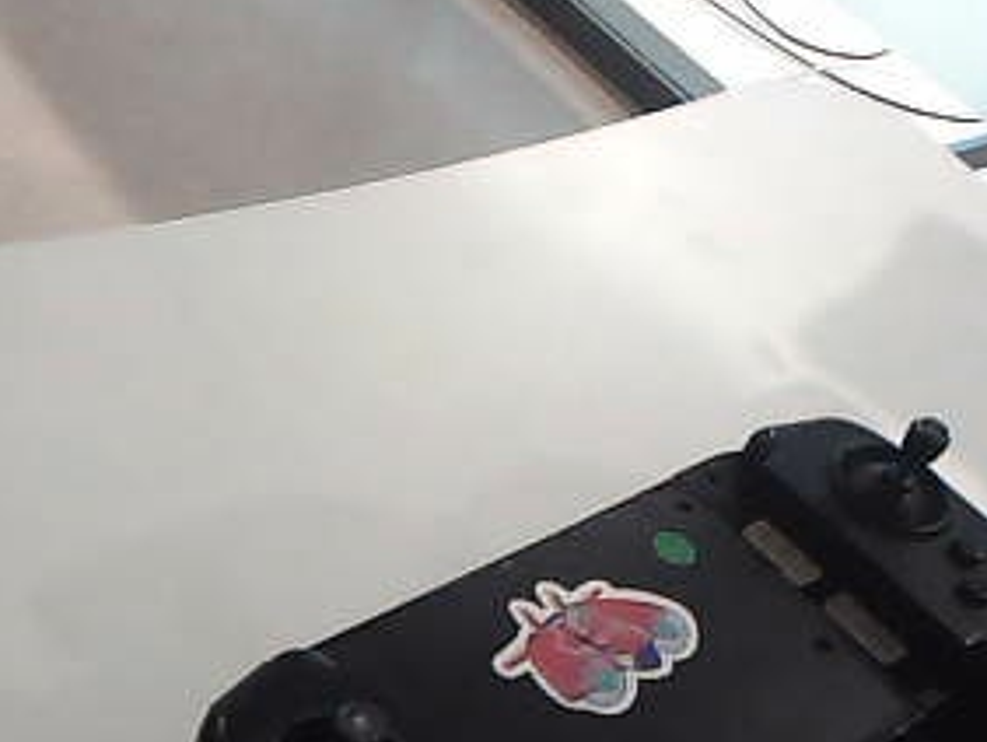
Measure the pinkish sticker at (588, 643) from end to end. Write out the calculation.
Physical span ~ 3.5 cm
Edge pixels: (515, 623), (670, 667)
Span in the image = sqrt((670 - 515)**2 + (667 - 623)**2) = 161 px
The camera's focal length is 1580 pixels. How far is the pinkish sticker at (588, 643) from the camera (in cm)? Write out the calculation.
Depth = focal length * physical span / span in the image = 1580 * 3.5 / 161 = 34.3 cm
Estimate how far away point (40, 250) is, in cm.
43.3
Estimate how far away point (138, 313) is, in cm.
42.5
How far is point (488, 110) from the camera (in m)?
1.878
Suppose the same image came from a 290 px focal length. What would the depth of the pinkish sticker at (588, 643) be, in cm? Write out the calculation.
Depth = focal length * physical span / span in the image = 290 * 3.5 / 161 = 6.3 cm
